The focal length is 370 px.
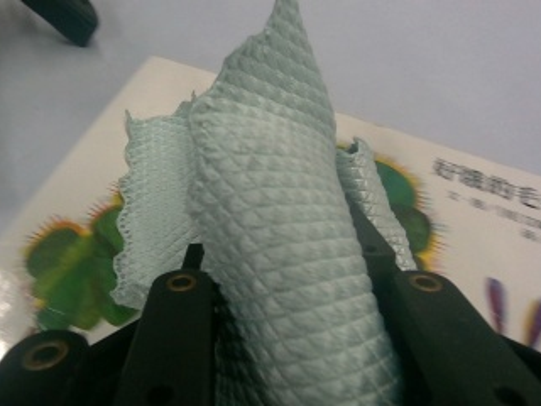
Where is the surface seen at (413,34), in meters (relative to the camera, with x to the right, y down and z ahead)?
(0.074, -0.087, 0.195)

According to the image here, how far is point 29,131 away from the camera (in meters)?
0.158

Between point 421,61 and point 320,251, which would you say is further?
point 421,61

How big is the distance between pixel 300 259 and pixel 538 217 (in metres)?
0.107

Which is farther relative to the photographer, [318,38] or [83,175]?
[318,38]

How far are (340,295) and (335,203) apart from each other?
0.062ft

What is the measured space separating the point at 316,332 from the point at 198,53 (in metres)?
0.165

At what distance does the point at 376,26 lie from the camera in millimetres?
198

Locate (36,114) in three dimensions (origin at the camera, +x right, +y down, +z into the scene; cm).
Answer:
(-10.9, -4.2, 16.4)

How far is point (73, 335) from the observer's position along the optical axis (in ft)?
0.195

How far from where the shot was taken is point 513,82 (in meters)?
0.178

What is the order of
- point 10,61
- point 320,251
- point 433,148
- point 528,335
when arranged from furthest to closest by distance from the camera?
1. point 10,61
2. point 433,148
3. point 528,335
4. point 320,251

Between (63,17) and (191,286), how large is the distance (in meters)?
0.168

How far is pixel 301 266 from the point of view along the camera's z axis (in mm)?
65

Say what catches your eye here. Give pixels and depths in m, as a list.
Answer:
- pale green textured cloth [279, 210]: 0.067 m
- cover [482, 229]: 0.125 m

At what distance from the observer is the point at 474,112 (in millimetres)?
168

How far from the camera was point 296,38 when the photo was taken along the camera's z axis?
0.076 m

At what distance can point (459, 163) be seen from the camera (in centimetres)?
13.6
